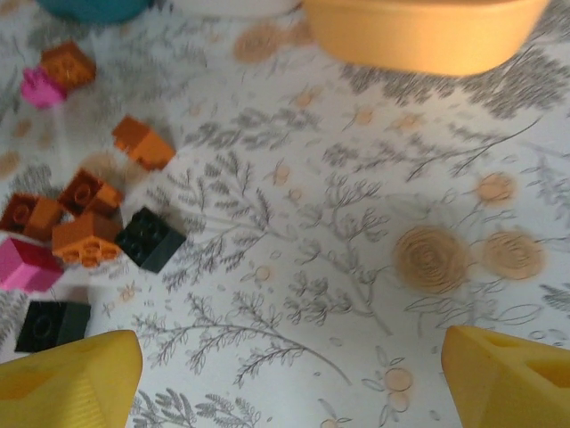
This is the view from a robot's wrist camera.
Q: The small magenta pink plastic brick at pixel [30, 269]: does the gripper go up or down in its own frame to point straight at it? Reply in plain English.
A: To aim directly at the small magenta pink plastic brick at pixel [30, 269], the end effector must shift, in its own frame, down.
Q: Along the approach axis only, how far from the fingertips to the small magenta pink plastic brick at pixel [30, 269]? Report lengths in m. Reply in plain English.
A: The along-axis distance from the fingertips to the small magenta pink plastic brick at pixel [30, 269] works out to 0.125 m.
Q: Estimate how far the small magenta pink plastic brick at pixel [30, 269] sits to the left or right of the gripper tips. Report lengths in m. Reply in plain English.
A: The off-center distance of the small magenta pink plastic brick at pixel [30, 269] from the gripper centerline is 0.172 m left.
